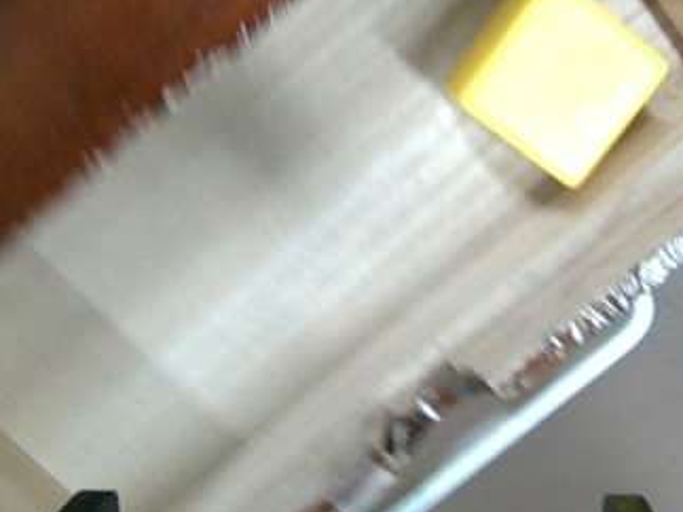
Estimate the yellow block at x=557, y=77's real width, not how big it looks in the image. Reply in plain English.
5.7 cm
